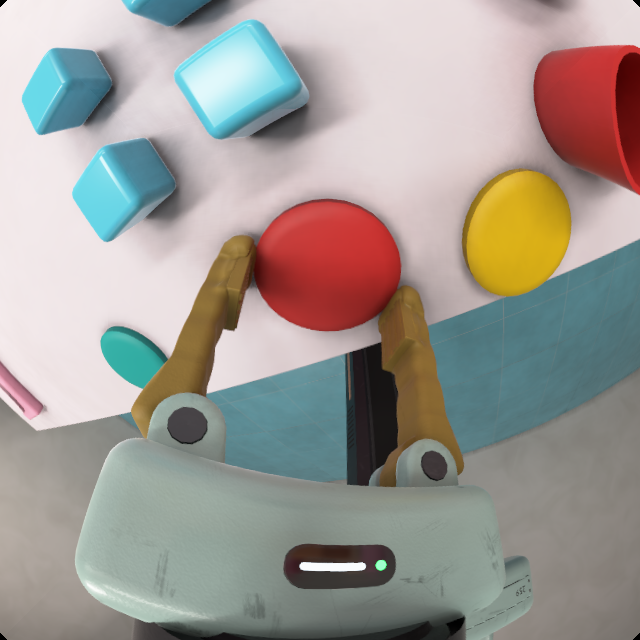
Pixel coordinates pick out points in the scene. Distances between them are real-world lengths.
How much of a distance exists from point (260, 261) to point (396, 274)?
0.211 ft

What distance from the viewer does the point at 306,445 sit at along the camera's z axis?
2138 millimetres

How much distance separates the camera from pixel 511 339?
1.282 meters

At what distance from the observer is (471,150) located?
0.292 ft

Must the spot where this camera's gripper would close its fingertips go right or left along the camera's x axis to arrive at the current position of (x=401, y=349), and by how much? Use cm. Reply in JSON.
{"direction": "right", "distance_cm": 3.3}

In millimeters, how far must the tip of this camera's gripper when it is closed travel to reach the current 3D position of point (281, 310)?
25

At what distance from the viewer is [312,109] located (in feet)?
0.278

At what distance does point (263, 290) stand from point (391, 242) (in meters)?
0.066

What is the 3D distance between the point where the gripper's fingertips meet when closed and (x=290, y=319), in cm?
2.5

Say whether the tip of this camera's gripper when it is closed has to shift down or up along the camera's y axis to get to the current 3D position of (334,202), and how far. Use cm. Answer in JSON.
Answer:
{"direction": "up", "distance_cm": 3.2}

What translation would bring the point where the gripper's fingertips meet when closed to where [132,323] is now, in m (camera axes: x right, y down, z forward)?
(-0.137, 0.020, 0.029)

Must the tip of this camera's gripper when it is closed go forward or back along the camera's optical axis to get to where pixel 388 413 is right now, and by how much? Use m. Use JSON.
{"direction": "forward", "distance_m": 0.385}

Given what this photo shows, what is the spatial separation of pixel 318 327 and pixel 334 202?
6.7cm

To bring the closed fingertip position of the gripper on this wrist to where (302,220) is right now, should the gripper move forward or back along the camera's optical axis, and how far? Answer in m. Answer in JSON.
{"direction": "back", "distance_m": 0.026}

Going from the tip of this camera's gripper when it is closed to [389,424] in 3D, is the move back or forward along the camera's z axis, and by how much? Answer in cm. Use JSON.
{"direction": "forward", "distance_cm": 36.4}

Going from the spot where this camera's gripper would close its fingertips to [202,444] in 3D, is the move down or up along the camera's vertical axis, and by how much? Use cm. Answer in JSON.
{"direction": "down", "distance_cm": 4.4}

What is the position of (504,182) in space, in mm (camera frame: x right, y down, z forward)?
(82, -61, 89)

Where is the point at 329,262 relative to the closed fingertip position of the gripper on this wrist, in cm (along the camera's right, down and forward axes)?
(0.3, -0.9, -1.4)

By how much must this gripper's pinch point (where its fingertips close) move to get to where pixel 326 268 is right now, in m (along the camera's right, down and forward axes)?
(0.002, -0.006, -0.012)

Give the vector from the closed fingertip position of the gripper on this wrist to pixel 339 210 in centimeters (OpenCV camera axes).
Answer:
(0.7, -2.8, -2.9)
